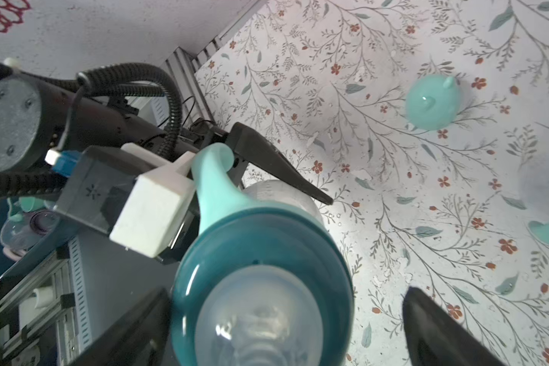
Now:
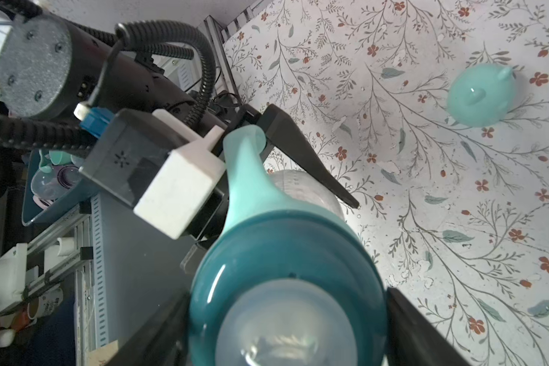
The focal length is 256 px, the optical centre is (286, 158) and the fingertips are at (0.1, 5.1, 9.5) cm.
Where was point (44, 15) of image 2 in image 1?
[14, 74]
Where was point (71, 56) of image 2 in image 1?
[41, 110]
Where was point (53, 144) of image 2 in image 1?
[27, 190]
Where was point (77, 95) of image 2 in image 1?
[49, 145]
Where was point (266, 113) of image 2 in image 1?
[232, 131]
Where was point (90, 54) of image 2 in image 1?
[60, 106]
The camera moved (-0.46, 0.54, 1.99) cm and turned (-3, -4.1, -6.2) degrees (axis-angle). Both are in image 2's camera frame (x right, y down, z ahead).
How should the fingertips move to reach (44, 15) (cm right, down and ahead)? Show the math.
Match in image 1: (14, 74)
Lens distortion: small, but non-square pixels can throw off triangulation
Estimated depth ≈ 14.7 cm
Right of the camera ≈ -14.0 cm
Down from the camera ≈ -7.7 cm
From the fingertips = (right, down, depth) - fingertips = (-14.0, -7.7, 14.7) - (0.1, 5.1, 9.5) = (-14.1, -12.8, 5.2) cm
If I closed now, would that point be between the fingertips? no
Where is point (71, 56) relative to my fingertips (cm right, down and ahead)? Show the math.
Match in image 1: (41, 110)
Lens distortion: small, but non-square pixels can throw off triangulation
Estimated depth ≈ 13.7 cm
Right of the camera ≈ -11.6 cm
Down from the camera ≈ -5.1 cm
From the fingertips = (right, down, depth) - fingertips = (-11.6, -5.1, 13.7) - (0.1, 5.1, 9.5) = (-11.7, -10.2, 4.2) cm
If I closed now, would that point be between the fingertips? no
